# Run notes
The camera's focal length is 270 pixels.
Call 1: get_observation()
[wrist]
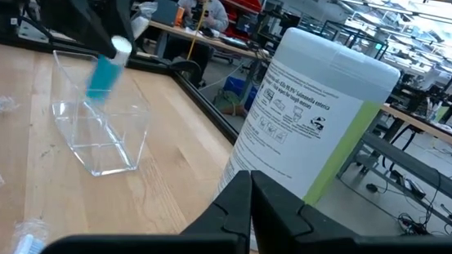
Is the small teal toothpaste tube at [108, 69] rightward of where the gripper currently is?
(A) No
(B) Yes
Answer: (A)
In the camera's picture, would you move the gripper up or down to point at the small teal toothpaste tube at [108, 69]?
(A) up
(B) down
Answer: (A)
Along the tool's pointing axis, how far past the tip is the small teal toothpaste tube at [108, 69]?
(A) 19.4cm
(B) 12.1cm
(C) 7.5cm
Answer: (A)
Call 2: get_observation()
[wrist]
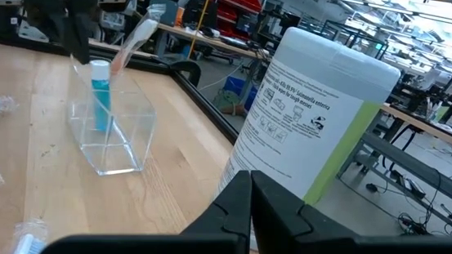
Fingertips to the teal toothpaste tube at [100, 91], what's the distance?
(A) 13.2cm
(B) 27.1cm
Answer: (B)
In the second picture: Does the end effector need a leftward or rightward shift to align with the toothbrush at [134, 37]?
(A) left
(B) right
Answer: (A)
